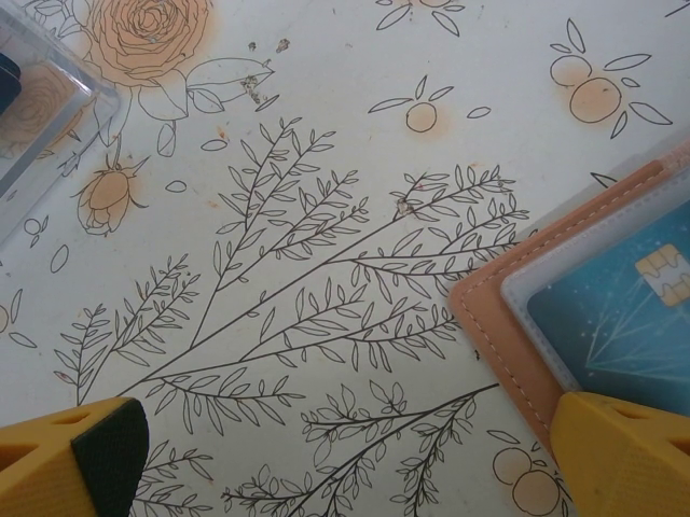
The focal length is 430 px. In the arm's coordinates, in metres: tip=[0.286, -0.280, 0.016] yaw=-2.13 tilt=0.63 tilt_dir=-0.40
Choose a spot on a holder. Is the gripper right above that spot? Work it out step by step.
Holder: at (487, 317)
Going straight down, the gripper lands at: (354, 408)
Gap right in the picture: about 0.033 m
Gap up in the picture: about 0.021 m
Picture right, in the arm's axes = (cos(yaw), sin(yaw)) = (cos(-2.13), sin(-2.13)) = (-0.531, -0.848)
Picture up, in the arm's axes = (-sin(yaw), cos(yaw)) = (0.848, -0.531)
Move = gap right * picture right + gap up * picture up = 0.033 * (-0.531, -0.848) + 0.021 * (0.848, -0.531) = (0.000, -0.039) m
New position = tip + move = (0.286, -0.280) + (0.000, -0.039) = (0.286, -0.319) m
Length of the move = sqrt(0.000^2 + (-0.039)^2) = 0.039 m
Lined up (within 0.02 m)? 0.039 >= 0.02, so no
